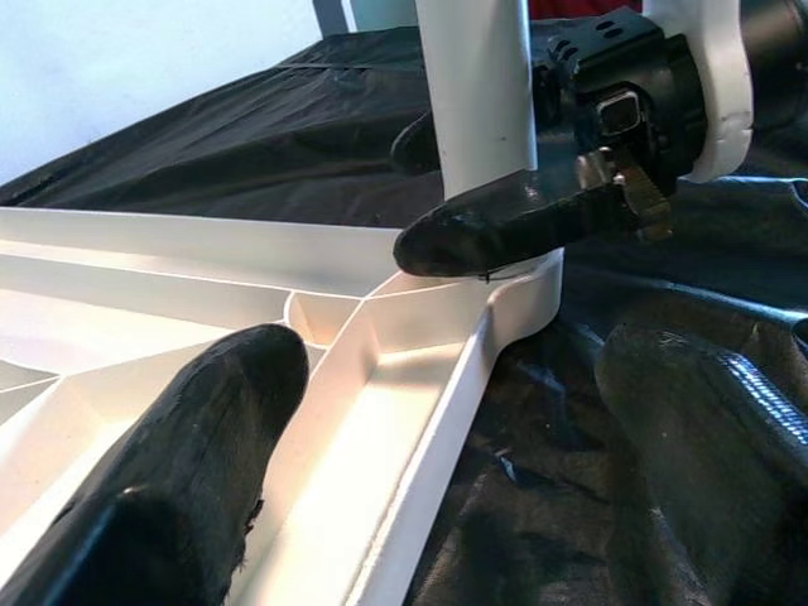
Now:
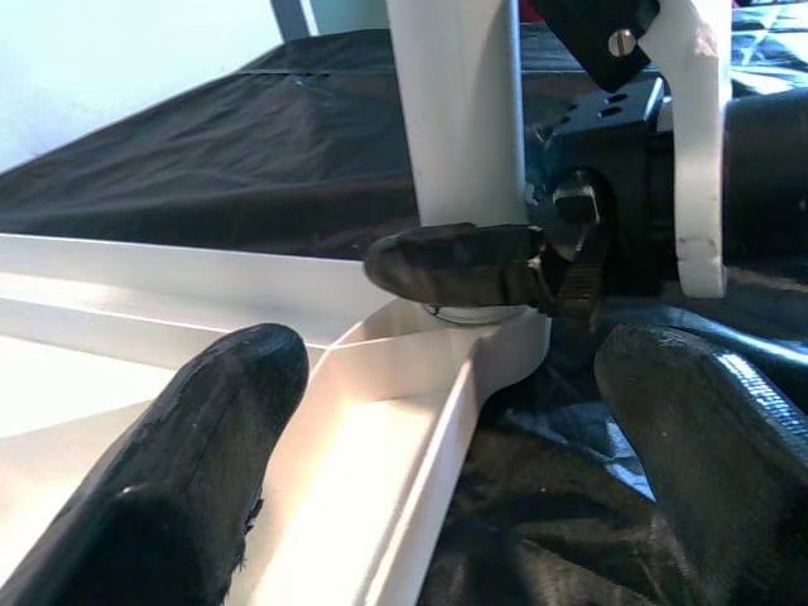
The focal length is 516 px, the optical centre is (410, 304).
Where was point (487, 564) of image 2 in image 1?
[497, 487]
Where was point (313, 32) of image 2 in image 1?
[352, 29]
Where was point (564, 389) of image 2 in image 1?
[577, 344]
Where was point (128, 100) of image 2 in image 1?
[174, 92]
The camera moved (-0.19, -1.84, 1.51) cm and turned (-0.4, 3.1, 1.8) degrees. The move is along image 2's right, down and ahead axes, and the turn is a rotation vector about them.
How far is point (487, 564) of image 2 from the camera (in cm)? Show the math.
In image 1: (497, 487)
Lens distortion: small
Without the rotation = (497, 487) rotated by (0.4, -3.1, -1.8) degrees = (474, 479)
Shift in y = 479 - 564 = -85 px
Pixels from centre = 479 - 304 = 175 px
Depth = (focal length * move down - pixels from centre * move ahead) / shift = (516 * (-1.84) - 175 * 1.51) / (-85) = (-949.44 - 264.25) / (-85) = -1213.69 / (-85) = 14.3 cm
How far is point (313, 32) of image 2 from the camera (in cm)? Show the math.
In image 1: (352, 29)
Lens distortion: small
Without the rotation = (352, 29) rotated by (0.4, -3.1, -1.8) degrees = (314, 25)
Shift in y = 25 - 32 = -7 px, too small to triangulate
Estimated depth ≈ 83.6 cm
